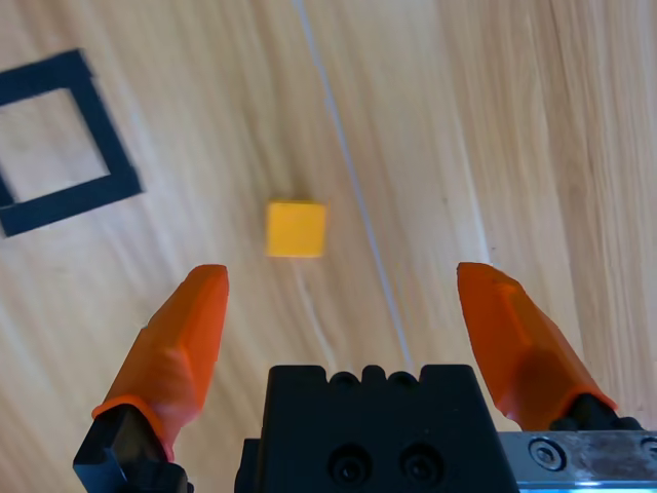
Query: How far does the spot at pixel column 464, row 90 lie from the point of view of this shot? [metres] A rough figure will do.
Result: about 0.33 metres
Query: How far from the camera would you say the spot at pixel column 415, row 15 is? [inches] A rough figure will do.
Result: about 12 inches
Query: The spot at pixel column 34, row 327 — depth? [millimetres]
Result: about 297 millimetres
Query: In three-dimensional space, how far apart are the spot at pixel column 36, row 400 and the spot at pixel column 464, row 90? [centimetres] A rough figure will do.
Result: about 42 centimetres
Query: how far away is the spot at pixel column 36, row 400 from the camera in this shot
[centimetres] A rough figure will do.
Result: about 31 centimetres
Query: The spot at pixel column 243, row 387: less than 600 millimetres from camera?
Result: yes
